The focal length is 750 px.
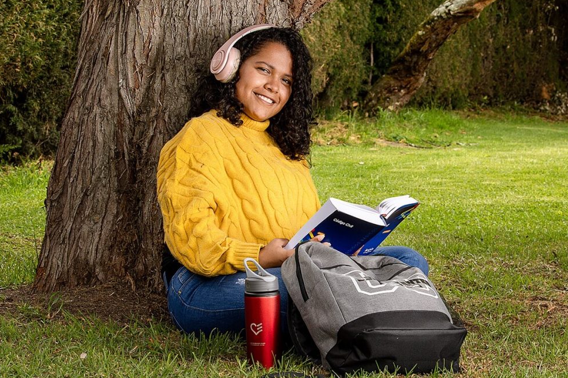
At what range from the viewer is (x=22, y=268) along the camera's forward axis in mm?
4587

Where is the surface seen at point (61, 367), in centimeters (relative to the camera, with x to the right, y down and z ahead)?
(-80, 65, 270)

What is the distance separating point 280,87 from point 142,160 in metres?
0.81

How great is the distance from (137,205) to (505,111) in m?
14.3

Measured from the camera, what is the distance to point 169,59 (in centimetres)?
349

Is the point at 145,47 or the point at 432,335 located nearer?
the point at 432,335

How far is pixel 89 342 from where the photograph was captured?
118 inches

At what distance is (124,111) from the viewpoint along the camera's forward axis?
11.6 ft

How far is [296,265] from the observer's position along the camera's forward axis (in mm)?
2667

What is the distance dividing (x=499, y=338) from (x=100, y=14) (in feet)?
7.84

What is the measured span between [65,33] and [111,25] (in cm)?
467

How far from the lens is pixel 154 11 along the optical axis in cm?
349

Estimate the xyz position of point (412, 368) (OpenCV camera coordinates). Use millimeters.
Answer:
(445, 623, 2595)

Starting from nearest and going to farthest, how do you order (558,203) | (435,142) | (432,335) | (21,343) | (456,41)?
(432,335)
(21,343)
(558,203)
(435,142)
(456,41)

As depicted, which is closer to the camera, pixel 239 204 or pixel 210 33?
pixel 239 204

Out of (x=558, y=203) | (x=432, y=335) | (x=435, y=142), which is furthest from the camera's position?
(x=435, y=142)

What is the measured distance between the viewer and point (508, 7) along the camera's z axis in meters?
16.4

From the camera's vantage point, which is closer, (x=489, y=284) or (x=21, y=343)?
(x=21, y=343)

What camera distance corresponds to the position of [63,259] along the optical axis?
12.1 feet

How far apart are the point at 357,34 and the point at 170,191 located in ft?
34.8

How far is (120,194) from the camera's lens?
361 cm

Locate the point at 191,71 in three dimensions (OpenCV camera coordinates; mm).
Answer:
(-433, -550, 3500)

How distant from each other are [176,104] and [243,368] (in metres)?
1.37
